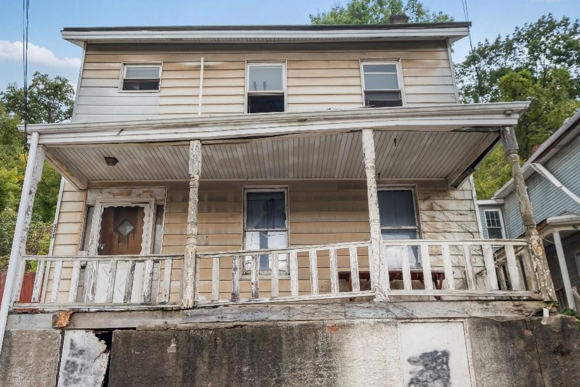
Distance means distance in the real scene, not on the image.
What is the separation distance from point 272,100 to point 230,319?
551cm

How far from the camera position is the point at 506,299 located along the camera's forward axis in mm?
5957

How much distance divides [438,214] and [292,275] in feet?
13.3

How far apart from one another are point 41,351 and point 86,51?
22.4 ft

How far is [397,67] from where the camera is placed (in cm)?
1018

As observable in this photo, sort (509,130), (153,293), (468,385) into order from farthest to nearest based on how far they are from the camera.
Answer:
1. (153,293)
2. (509,130)
3. (468,385)

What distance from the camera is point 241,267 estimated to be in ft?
28.4

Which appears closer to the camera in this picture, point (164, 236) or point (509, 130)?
point (509, 130)

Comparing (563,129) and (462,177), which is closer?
(462,177)

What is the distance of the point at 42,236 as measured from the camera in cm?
2167

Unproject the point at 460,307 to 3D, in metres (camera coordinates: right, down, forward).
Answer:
(2.14, 1.43, 5.79)

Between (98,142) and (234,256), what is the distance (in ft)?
9.54

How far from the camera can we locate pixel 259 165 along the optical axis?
8.52 meters

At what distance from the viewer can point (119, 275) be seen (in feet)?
28.1

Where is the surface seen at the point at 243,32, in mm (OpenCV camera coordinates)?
(-1023, -3575, 10015)

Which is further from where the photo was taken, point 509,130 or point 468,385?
point 509,130

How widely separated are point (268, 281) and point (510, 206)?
453 inches

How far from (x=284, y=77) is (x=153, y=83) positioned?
9.55ft

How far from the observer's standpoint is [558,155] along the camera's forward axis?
1310cm

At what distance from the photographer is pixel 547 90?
73.7 ft

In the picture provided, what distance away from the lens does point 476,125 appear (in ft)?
22.6

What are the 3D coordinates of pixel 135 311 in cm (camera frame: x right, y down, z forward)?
(-207, 158, 607)

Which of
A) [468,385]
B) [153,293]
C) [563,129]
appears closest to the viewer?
[468,385]
